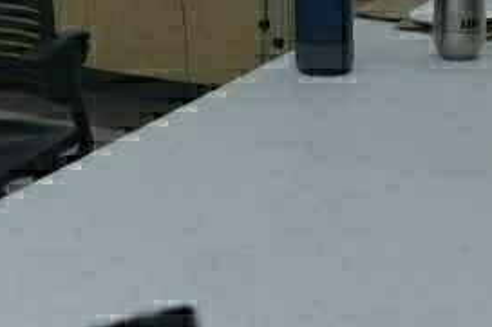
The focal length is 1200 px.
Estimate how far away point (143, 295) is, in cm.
110.0
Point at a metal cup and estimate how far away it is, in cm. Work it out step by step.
Location: (458, 17)
Edges: (433, 22), (485, 22)
Span in the image = 485 - 433 = 52 px
Actual span ≈ 7.6 cm
Depth = focal length × actual span / span in the image = 1200 × 7.6 / 52 = 175.4 cm
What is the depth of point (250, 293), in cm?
110.4
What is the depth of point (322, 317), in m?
1.062
